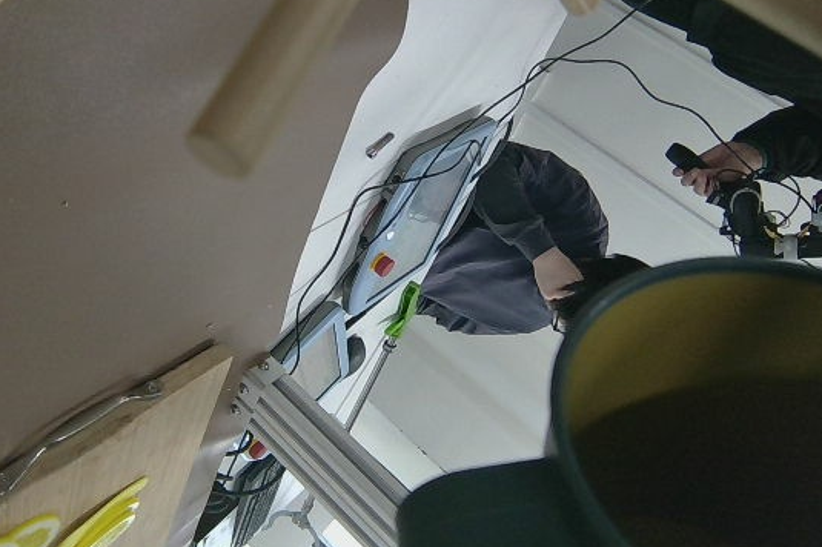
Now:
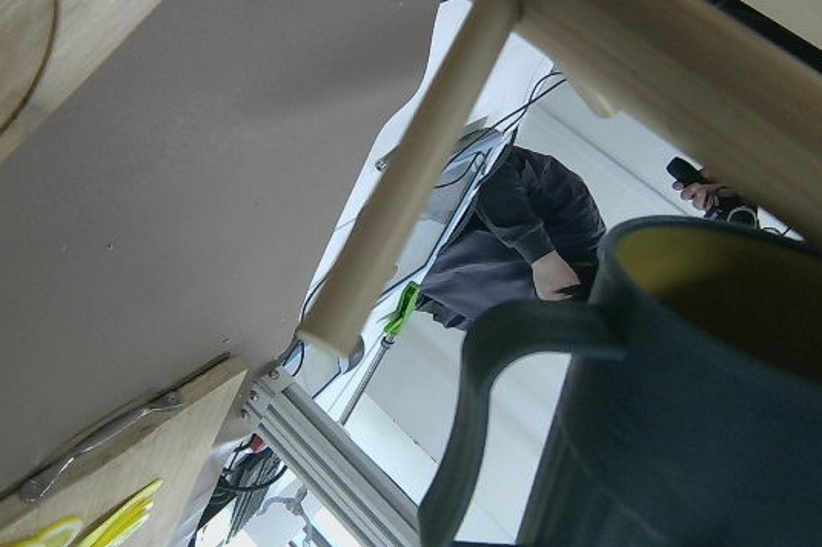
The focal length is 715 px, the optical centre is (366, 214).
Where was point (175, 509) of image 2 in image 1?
[166, 512]
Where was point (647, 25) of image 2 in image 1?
out of view
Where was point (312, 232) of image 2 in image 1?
[294, 207]
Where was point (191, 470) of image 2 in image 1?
[180, 469]
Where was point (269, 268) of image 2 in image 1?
[249, 244]
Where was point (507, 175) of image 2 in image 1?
[505, 170]
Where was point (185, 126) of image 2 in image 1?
[137, 68]
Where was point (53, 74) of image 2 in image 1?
out of view
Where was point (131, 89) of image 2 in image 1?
[70, 17]
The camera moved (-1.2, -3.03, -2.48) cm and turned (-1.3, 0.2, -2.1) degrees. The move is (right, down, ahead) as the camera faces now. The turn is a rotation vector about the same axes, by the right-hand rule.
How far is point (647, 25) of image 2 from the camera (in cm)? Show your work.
Match in image 1: out of view, so can't triangulate
Depth ≈ 13.0 cm
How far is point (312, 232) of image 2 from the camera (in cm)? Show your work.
Match in image 1: (294, 207)
Lens distortion: small
With the camera's turn undone = (294, 207) rotated by (1.3, -0.2, 2.1) degrees = (292, 188)
Disparity in y = 188 − 232 = -44 px
Pixels from centre = 188 − 214 = -26 px
Depth = (focal length × move down − pixels from centre × move ahead) ÷ disparity = (715 × (-3.03) − (-26) × (-2.48)) ÷ (-44) = (-2166.45 − 64.48) ÷ (-44) = -2230.93 ÷ (-44) = 50.7 cm
